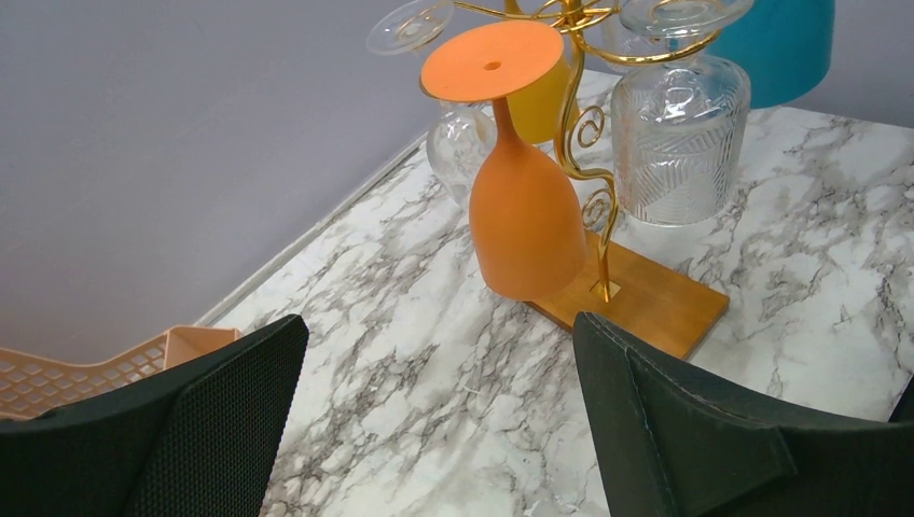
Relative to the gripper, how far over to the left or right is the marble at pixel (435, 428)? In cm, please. 1.9 cm left
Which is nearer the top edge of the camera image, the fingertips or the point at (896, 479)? the fingertips
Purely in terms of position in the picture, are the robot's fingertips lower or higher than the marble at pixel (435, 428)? higher
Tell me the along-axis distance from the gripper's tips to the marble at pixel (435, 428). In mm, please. about 103 mm
